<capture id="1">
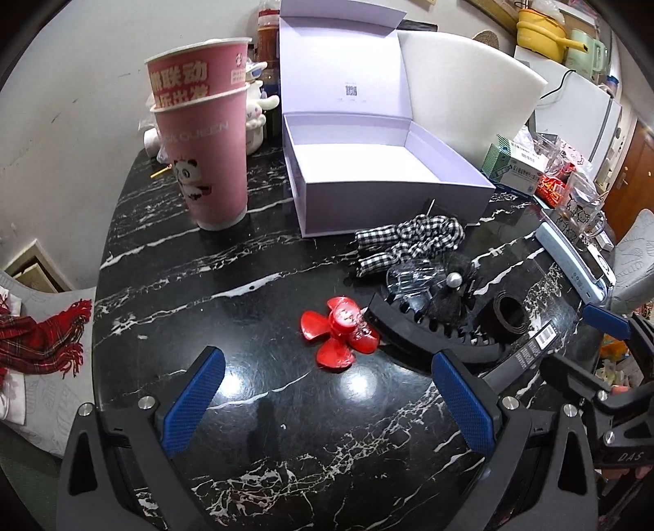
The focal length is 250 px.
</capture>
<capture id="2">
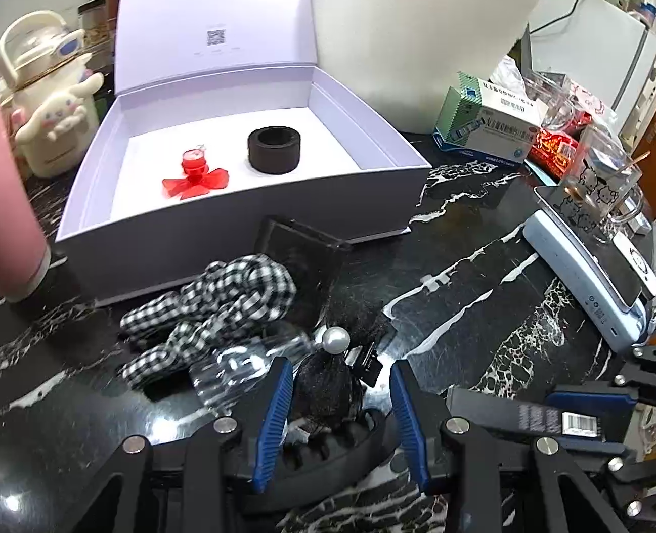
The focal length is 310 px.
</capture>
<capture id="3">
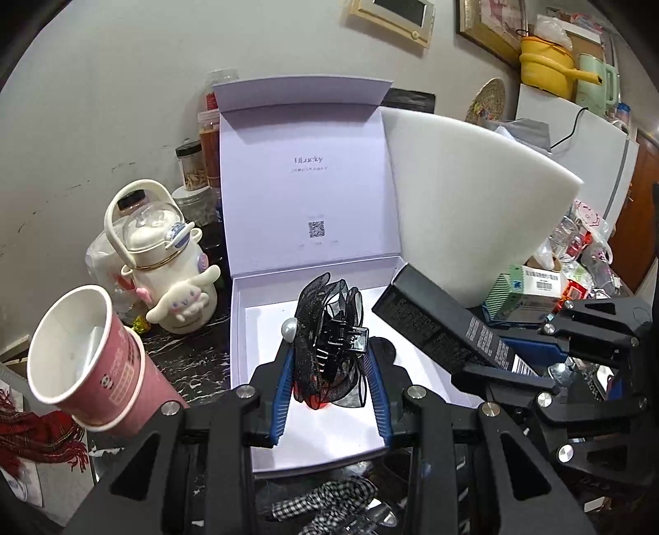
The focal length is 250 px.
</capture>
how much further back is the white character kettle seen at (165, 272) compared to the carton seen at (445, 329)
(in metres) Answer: 0.123 m
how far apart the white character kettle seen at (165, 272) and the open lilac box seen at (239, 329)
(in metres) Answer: 0.105 m
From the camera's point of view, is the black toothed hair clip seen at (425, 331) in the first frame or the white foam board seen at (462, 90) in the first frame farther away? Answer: The white foam board
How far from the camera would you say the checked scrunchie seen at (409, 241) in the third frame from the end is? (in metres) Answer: 0.198 m
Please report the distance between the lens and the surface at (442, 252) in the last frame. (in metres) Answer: 0.300 m
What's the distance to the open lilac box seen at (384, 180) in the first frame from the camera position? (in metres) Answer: 0.201 m
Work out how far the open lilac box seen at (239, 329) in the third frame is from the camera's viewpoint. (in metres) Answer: 0.271 m
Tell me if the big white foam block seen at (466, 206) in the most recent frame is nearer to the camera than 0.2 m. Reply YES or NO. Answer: NO
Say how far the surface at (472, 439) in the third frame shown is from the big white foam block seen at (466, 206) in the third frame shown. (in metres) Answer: 0.264 m
